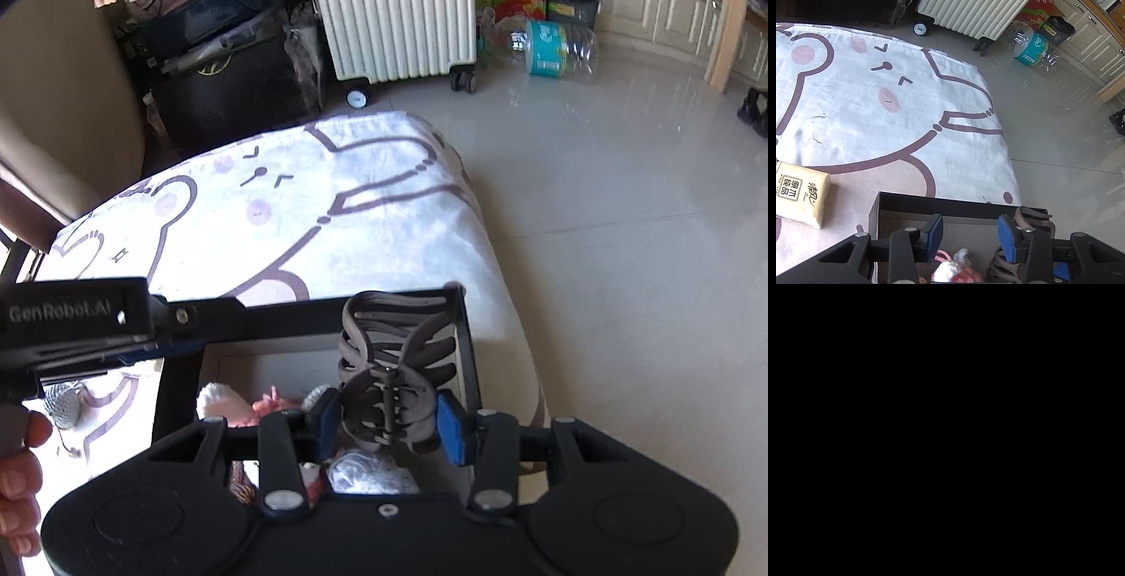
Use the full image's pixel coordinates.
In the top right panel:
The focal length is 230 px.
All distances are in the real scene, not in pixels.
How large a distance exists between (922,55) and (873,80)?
0.396ft

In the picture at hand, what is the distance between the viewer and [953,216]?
0.770 ft

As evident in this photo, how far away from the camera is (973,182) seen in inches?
12.20

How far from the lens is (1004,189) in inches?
13.08

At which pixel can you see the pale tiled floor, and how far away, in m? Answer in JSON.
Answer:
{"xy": [1057, 140], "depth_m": 0.827}

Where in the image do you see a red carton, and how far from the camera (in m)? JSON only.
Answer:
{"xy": [1038, 7], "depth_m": 0.975}

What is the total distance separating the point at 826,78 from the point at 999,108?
22.59 inches

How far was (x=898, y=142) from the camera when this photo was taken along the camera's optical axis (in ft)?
0.955

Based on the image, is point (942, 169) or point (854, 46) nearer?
point (942, 169)

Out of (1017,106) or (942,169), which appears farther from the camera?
(1017,106)

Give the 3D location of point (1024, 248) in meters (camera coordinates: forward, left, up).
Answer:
(0.094, -0.034, -0.050)

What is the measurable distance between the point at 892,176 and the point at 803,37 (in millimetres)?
301

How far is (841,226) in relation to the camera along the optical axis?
203mm

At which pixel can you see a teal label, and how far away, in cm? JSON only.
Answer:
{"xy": [1032, 47], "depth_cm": 94.3}

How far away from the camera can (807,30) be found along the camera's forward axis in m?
0.314

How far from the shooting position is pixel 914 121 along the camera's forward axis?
32.3 cm

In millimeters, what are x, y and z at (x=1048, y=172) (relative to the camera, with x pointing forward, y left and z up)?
(693, -322, -97)

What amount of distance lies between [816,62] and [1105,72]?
2191 millimetres

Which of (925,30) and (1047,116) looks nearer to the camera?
(925,30)

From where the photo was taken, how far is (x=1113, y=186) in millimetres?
903
